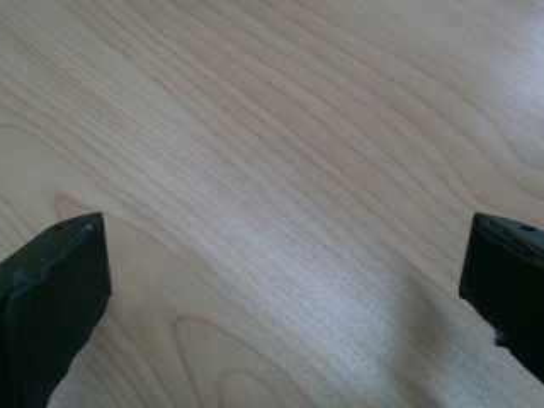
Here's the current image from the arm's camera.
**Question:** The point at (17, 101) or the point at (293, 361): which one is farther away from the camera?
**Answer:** the point at (17, 101)

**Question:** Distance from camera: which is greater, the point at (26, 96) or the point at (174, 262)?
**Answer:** the point at (26, 96)

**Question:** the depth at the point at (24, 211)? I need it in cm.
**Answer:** around 11.5cm

